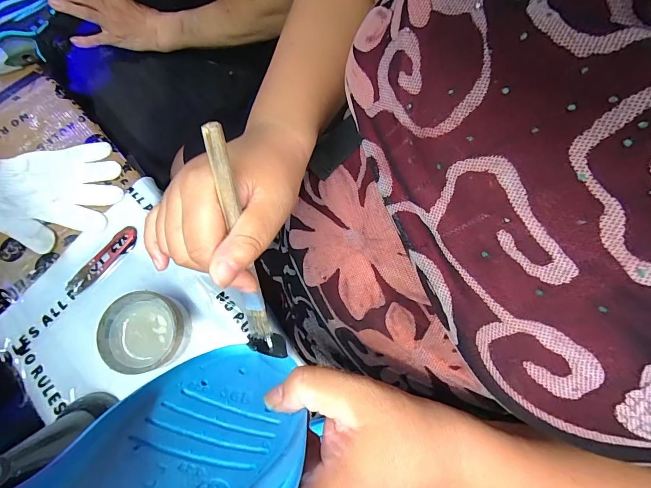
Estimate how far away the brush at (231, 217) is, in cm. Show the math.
Edge pixels: (213, 121), (267, 350)
Physical size across the line of sight ≈ 14.3 cm
Apparent size = √((267 − 213)² + (350 − 121)²) = 235 px
Focal length ≈ 360 px
Distance from the camera = focal length × physical size ÷ apparent size = 360 × 14.3 ÷ 235 = 21.9 cm
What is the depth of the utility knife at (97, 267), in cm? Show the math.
Edge pixels: (67, 296), (136, 229)
Physical size across the line of sight ≈ 11.9 cm
Apparent size = √((136 − 67)² + (296 − 229)²) = 96 px
Distance from the camera = focal length × physical size ÷ apparent size = 360 × 11.9 ÷ 96 = 44.6 cm
